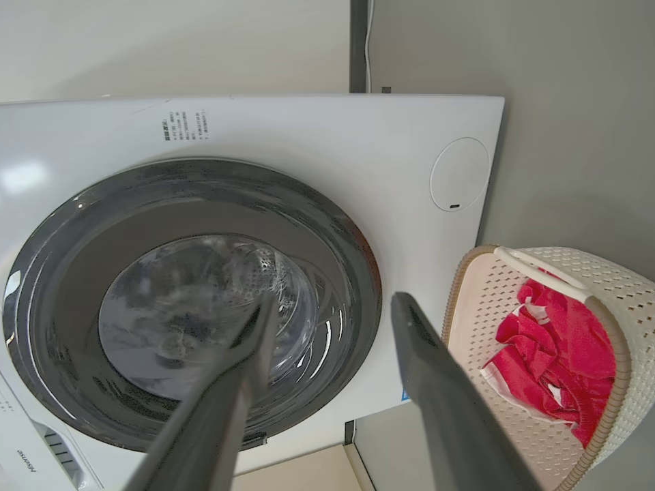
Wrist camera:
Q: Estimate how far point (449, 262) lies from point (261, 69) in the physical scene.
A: 58.1 centimeters.
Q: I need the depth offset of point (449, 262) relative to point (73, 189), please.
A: 16.9 centimeters.
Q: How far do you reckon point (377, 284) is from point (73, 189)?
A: 38.4 centimeters.
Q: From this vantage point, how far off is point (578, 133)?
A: 36.4 centimeters.
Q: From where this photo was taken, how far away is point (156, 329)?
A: 46.4 centimeters.
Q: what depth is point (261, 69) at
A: 76.3 centimeters.
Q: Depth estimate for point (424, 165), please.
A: 44.9 centimeters.
